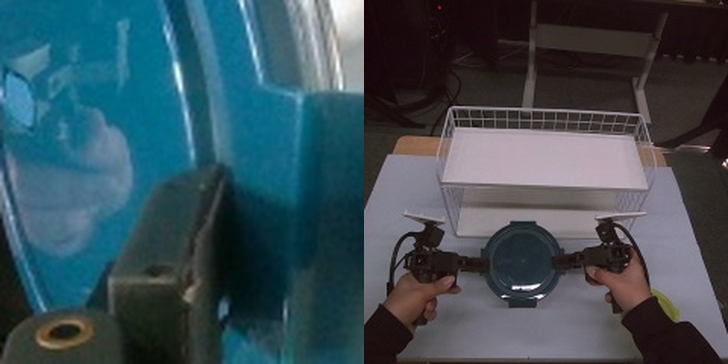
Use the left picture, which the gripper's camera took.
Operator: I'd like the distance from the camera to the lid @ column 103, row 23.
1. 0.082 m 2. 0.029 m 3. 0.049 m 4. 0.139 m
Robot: 4.
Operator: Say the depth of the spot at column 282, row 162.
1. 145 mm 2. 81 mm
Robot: 2.
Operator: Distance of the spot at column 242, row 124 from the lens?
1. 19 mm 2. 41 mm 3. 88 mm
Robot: 3.
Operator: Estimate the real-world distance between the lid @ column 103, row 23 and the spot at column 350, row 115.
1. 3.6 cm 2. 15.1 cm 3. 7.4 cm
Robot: 3.
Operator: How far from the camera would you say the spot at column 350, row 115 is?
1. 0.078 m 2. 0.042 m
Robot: 1.
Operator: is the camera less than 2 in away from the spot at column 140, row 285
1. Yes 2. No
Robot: 2.
